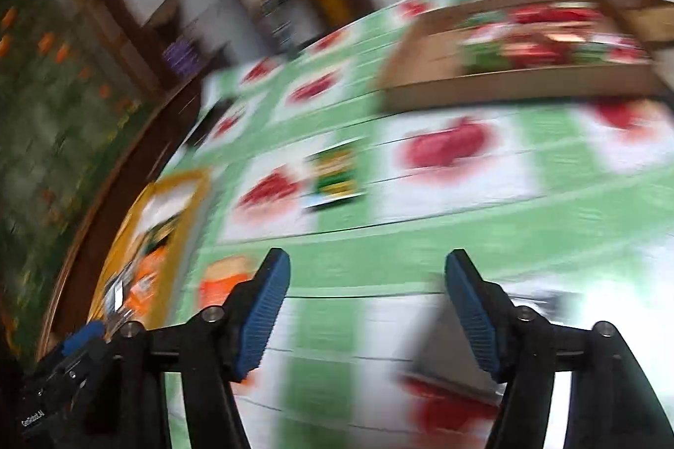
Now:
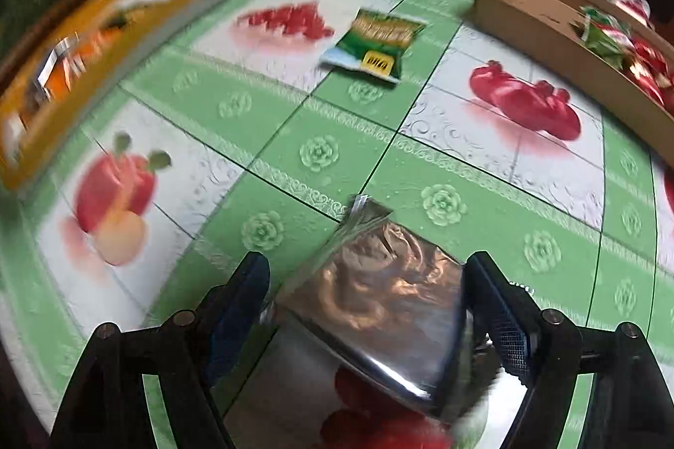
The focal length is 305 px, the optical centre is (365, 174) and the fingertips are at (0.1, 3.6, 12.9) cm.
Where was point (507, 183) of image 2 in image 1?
[460, 212]
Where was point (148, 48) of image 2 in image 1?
[187, 255]
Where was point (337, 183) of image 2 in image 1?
[354, 277]
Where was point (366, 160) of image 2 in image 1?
[364, 253]
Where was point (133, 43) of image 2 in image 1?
[176, 256]
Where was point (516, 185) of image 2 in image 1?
[467, 209]
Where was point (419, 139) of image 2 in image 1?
[389, 221]
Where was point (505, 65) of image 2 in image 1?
[425, 128]
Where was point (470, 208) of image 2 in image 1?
[441, 244]
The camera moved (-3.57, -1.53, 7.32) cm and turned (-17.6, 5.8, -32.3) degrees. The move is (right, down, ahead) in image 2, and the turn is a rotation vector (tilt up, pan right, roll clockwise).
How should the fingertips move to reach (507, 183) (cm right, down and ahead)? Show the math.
Same point in image 1: (460, 212)
Lens distortion: too large to triangulate
Depth ≈ 15.2 cm
Right of the camera ≈ 7.7 cm
Down from the camera ≈ 0.5 cm
From the fingertips = (right, down, depth) − fingertips = (7.7, 0.5, 15.2) − (0.1, 3.6, 12.9) = (7.6, -3.1, 2.3) cm
Between the fingers? no
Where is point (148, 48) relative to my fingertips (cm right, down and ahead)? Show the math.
Same point in image 1: (187, 255)
Lens distortion: too large to triangulate
Depth ≈ 19.9 cm
Right of the camera ≈ -19.0 cm
Down from the camera ≈ -11.0 cm
From the fingertips = (right, down, depth) − fingertips = (-19.0, -11.0, 19.9) − (0.1, 3.6, 12.9) = (-19.1, -14.6, 7.0) cm
Between the fingers? no
